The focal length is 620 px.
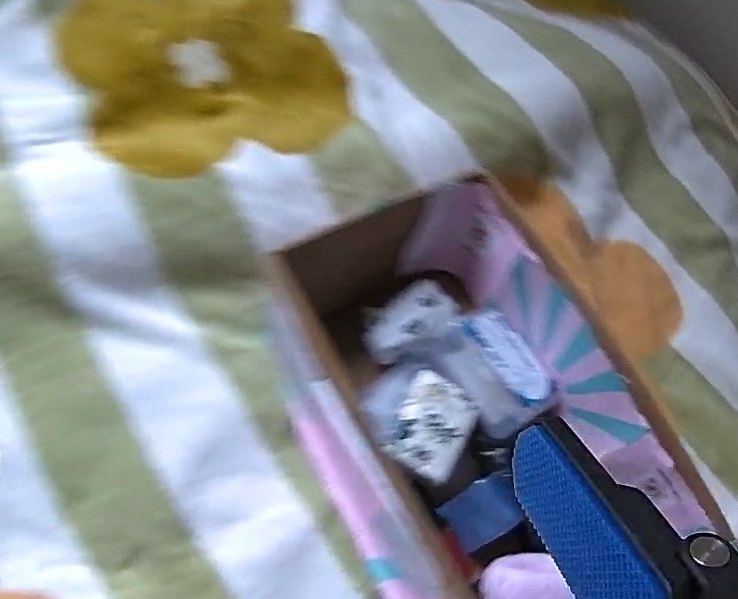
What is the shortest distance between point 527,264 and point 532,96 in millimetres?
200

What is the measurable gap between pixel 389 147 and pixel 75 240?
25.9cm

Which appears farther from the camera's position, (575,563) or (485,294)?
(485,294)

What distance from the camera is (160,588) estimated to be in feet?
1.151

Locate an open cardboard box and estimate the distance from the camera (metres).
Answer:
(308,313), 0.355 metres

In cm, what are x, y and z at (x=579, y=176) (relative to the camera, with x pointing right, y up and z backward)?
(20.4, 11.2, -55.7)

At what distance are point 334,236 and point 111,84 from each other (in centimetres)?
26.2

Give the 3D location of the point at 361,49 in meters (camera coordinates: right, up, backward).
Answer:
(-0.002, 0.231, -0.541)

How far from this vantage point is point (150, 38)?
49.3cm

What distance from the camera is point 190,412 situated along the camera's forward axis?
0.404m

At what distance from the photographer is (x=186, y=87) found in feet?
1.633

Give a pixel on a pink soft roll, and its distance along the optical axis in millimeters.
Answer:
(533, 598), 337 millimeters

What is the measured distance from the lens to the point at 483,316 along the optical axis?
44.7cm

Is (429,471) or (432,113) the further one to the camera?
(432,113)

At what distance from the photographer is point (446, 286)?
0.492 m

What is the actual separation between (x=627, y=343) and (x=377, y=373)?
233 mm

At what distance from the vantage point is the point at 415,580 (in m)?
0.336

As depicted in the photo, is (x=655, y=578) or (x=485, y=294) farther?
(x=485, y=294)

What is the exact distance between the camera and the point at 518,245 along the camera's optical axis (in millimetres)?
425
